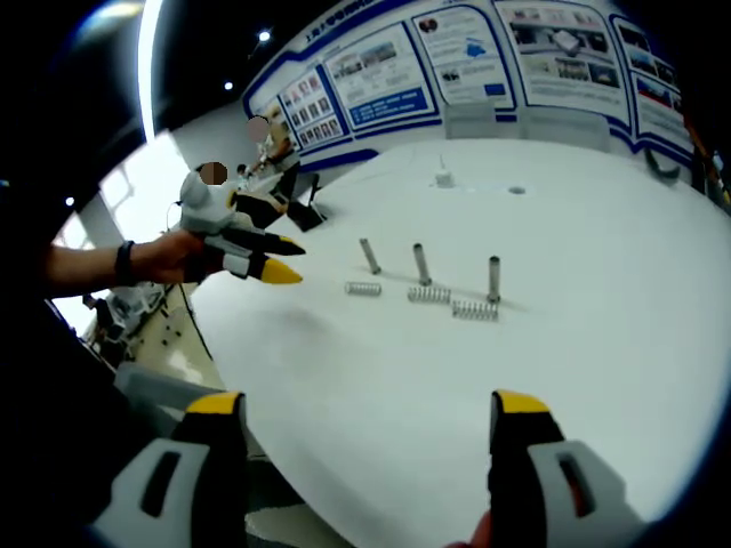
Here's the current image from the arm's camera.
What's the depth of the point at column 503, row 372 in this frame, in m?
Depth: 0.182 metres.
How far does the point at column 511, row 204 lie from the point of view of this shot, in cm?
Approximately 37.4 centimetres.
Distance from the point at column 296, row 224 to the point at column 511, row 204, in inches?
I get 20.9 inches.
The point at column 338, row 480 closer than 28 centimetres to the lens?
Yep.
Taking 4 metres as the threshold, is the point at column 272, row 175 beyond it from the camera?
Nope.
